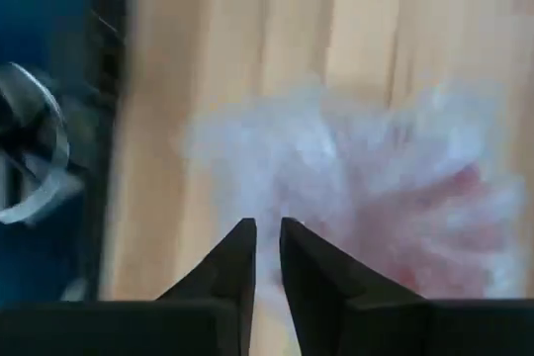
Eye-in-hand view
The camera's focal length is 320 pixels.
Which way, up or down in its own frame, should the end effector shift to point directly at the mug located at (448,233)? Down
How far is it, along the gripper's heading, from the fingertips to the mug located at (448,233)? About 9.7 cm
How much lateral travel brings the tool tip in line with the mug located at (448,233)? Right by 13.1 cm
